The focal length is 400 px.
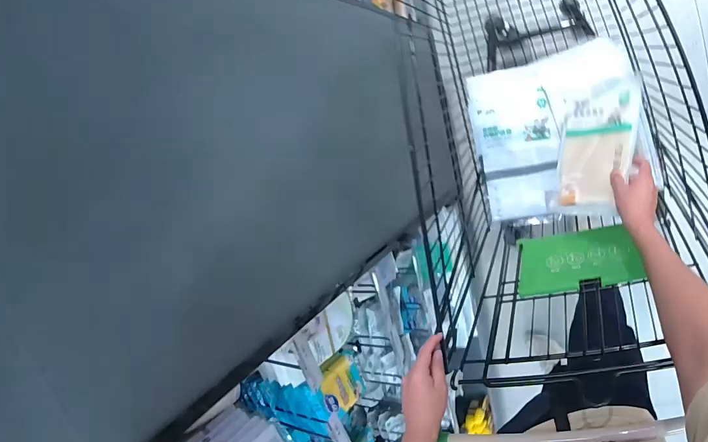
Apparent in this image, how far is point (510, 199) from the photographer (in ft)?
2.670

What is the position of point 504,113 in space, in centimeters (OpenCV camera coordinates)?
(31.4, -23.3, 78.6)

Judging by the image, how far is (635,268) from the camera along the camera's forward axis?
53.8 cm

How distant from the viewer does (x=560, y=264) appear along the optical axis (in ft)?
2.100

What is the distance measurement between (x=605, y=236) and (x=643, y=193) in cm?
19.1

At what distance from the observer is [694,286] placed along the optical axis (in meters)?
0.315

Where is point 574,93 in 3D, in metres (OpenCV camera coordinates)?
(0.442, -0.271, 0.698)

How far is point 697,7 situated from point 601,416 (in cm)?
127.9

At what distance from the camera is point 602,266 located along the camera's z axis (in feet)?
1.932

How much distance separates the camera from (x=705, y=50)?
0.815 meters

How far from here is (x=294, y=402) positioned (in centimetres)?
80.1

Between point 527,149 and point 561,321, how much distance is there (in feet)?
1.973

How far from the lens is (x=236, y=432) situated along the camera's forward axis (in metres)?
0.637

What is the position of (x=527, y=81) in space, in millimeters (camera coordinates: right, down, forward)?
(357, -303, 753)

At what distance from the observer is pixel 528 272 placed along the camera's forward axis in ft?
2.224

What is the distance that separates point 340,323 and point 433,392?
1.041ft
